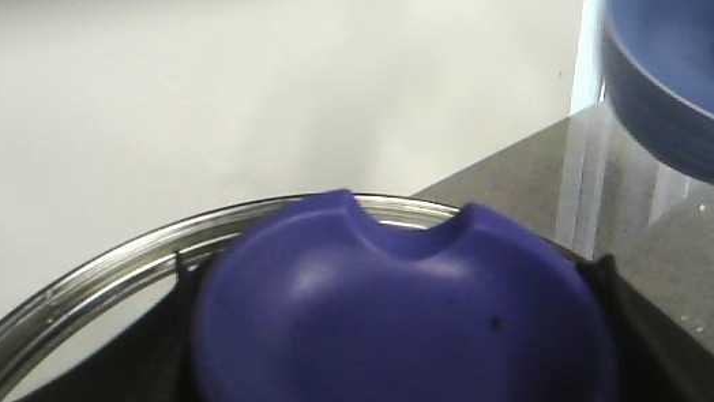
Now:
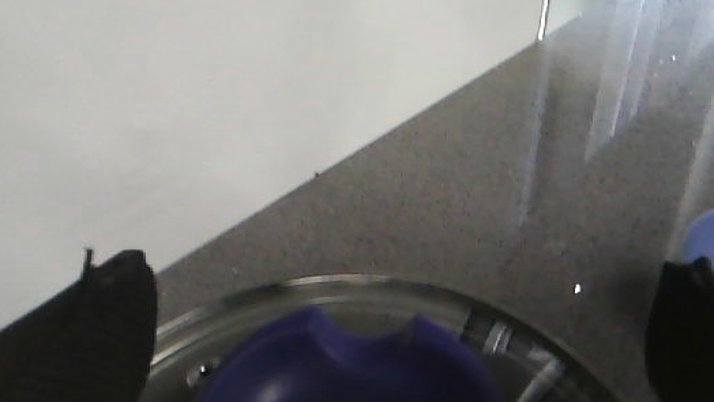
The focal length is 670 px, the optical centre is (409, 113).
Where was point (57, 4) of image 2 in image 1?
[167, 78]
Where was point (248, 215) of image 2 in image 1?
hidden
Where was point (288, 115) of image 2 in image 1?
[336, 170]
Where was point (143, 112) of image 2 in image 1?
[222, 161]
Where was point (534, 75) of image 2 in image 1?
[562, 148]
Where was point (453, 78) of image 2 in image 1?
[486, 147]
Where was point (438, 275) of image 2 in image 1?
hidden
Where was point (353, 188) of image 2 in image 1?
hidden
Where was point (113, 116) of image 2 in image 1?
[200, 163]
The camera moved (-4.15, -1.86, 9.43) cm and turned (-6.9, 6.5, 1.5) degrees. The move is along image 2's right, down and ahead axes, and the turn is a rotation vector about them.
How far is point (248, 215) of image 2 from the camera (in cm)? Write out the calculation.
In image 1: hidden, so can't triangulate
Depth ≈ 47.6 cm
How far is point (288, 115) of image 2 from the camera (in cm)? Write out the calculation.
In image 1: (336, 170)
Lens distortion: small
Corrected for the turn = (336, 170) rotated by (6.9, -6.5, -1.5) degrees = (259, 92)
Shift in x = 259 − 288 = -29 px
Pixels from centre = 259 − 409 = -150 px
Depth = (focal length × move right − pixels from centre × move ahead) ÷ shift = (670 × (-4.15) − (-150) × 9.43) ÷ (-29) = (-2780.5 − (-1414.5)) ÷ (-29) = -1366 ÷ (-29) = 47.1 cm
